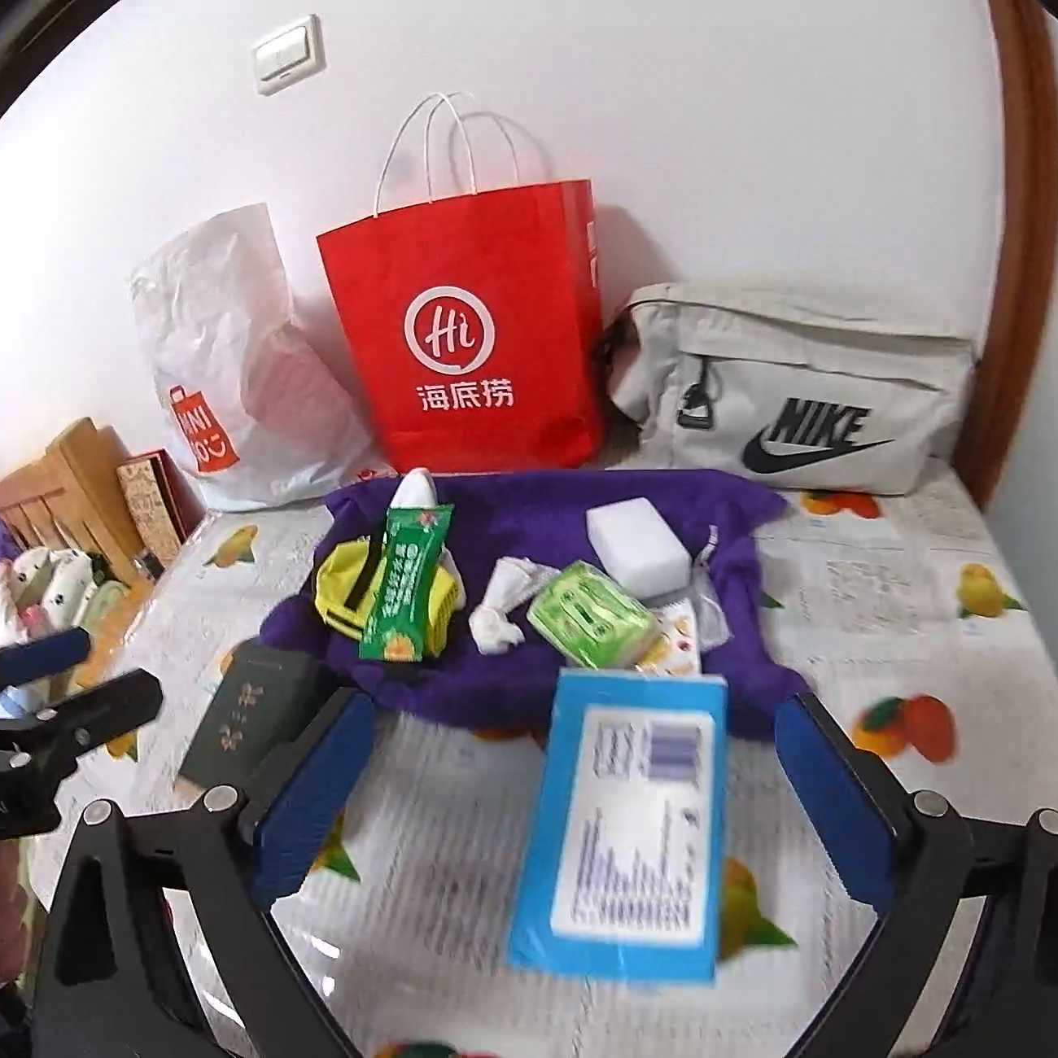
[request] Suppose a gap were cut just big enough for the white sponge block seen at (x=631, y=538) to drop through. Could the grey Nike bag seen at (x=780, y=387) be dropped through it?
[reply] no
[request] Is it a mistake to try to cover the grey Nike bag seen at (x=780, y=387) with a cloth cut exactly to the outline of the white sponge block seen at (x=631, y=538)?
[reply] yes
